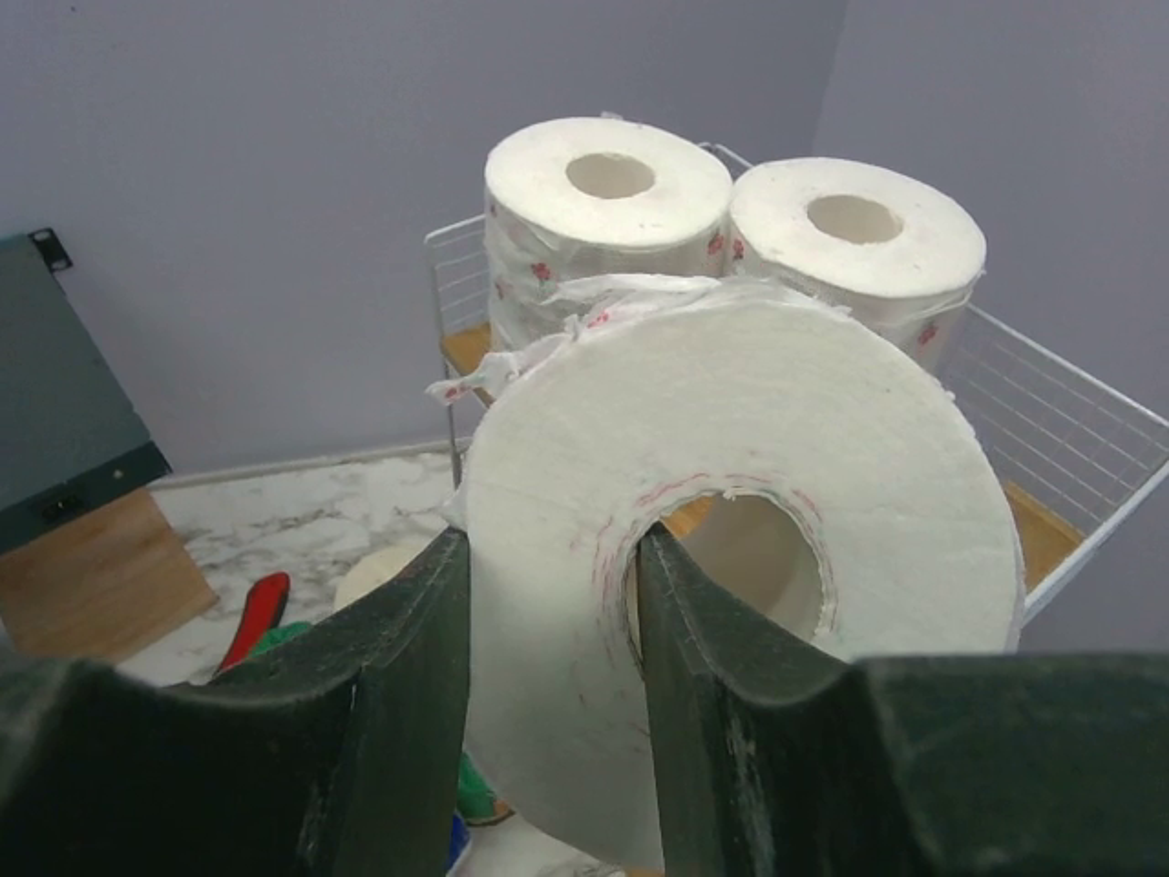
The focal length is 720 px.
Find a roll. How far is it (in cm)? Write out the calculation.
Position in the image: (590, 196)
Edges: (484, 233), (724, 233)
Apparent size = 724 − 484 = 240 px
Actual size ≈ 10.4 cm
Depth = focal length × actual size / apparent size = 720 × 10.4 / 240 = 31.2 cm
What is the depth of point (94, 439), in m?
0.51
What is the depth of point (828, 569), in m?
0.14
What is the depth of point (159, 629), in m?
0.72
